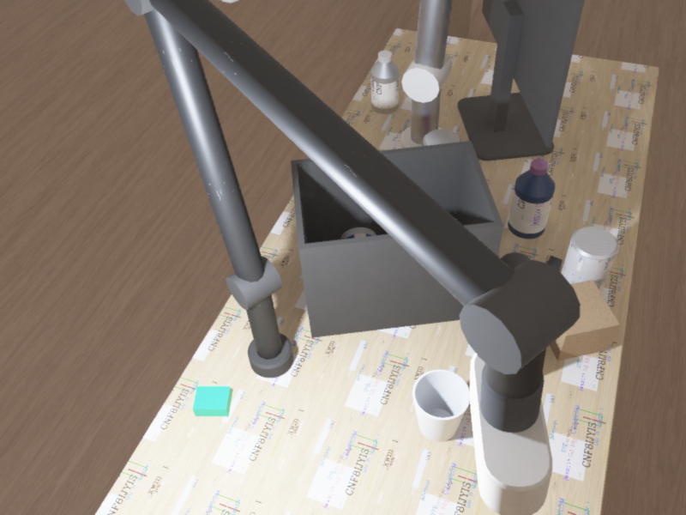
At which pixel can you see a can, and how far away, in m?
(590, 256), 1.078 m

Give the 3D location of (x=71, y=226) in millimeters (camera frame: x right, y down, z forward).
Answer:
(-1074, -124, 2658)

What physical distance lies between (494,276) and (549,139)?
0.82 meters

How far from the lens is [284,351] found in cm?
107.3

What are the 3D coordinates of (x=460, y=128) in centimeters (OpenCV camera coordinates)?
(26.1, -28.6, 148.9)

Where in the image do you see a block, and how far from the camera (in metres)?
(212, 402), 1.031 metres

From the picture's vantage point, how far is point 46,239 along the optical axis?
2614 millimetres

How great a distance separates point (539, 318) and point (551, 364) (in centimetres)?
68.7

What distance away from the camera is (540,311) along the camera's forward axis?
43.3 cm

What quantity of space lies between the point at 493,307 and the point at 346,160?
0.17 meters

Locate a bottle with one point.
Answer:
(385, 84)

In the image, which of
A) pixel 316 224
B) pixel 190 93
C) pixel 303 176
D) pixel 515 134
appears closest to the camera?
pixel 190 93

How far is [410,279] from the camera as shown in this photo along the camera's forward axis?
1.04m

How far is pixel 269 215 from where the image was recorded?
2.64 m

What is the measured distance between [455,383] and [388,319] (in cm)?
18.5

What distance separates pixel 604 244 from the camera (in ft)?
3.58

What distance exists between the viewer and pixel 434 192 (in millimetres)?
1177

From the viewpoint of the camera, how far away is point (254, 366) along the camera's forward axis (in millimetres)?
1068

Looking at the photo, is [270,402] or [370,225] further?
[370,225]

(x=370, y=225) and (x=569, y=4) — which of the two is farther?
(x=370, y=225)

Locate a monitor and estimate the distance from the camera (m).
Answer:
[535, 72], 1.231 m
